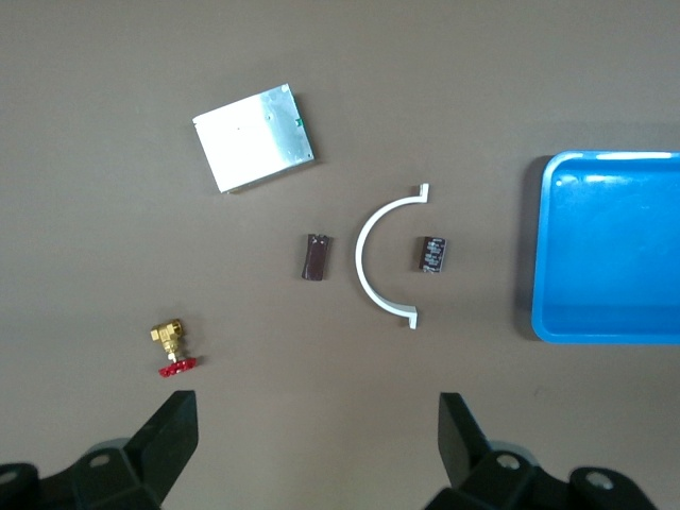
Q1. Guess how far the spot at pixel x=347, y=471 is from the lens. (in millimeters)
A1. Close to 631 mm.

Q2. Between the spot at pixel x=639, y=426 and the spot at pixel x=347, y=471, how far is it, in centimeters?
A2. ~45.0 cm

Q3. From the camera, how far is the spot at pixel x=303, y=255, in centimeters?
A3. I'd say 58.4 cm.

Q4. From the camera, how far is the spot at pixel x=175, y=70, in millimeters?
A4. That's 548 mm.

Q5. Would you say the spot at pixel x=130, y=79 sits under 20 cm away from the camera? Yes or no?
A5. no

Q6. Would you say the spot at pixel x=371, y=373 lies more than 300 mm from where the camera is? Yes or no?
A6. yes

